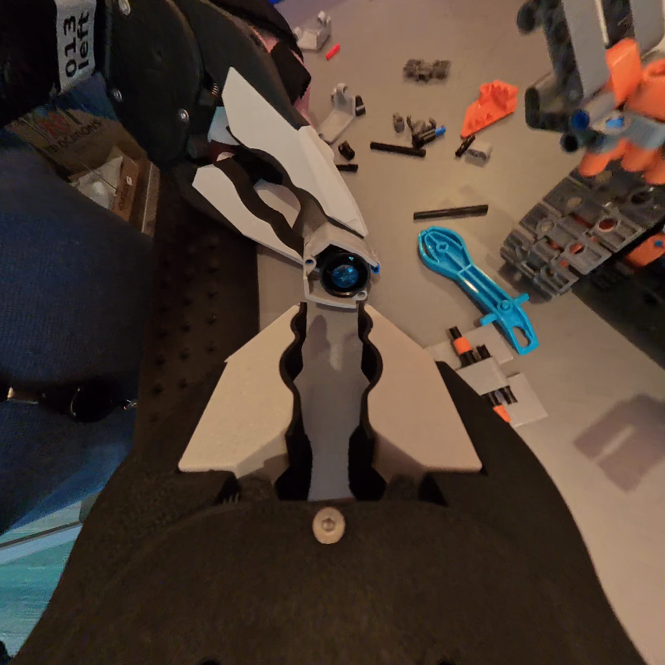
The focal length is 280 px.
distance between the grey block at <340, 271> and the table at <396, 187>:
10.0 centimetres
the grey block at <340, 271> depth from viewpoint:
16.5 centimetres
nearest to cam (the point at <88, 17>|the table at <396, 187>):
the point at <88, 17>
more remote of the point at <437, 209> and the tracked model at <575, 248>:
the point at <437, 209>
foreground pick, the point at <147, 0> vs the point at <2, 26>:
the point at <2, 26>
range the point at <467, 85> to the tracked model at <575, 248>:
18.2 centimetres
the point at <646, 319> depth from viewpoint:
12.7 centimetres
